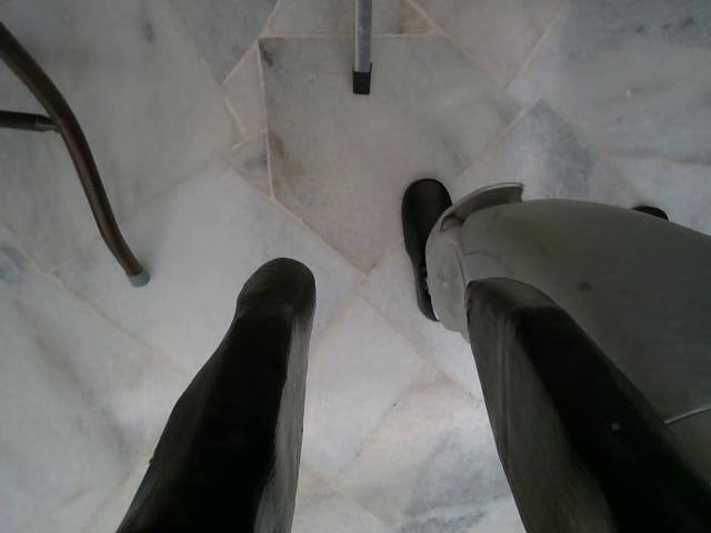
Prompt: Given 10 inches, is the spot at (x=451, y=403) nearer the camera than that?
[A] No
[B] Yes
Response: [A]

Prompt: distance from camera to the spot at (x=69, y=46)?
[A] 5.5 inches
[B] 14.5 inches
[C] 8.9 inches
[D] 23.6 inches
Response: [D]

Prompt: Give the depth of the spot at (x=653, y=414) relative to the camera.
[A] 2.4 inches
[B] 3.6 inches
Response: [A]

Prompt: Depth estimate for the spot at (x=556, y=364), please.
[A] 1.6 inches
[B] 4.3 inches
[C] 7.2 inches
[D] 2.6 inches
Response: [D]

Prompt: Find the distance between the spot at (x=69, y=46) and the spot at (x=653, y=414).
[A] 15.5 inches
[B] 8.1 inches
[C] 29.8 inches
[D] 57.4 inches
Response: [C]

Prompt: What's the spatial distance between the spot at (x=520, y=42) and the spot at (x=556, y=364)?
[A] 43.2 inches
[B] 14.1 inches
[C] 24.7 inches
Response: [C]

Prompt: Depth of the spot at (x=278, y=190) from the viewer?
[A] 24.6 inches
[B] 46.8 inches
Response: [A]

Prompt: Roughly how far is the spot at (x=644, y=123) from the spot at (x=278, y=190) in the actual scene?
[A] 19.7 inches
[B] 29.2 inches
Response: [A]

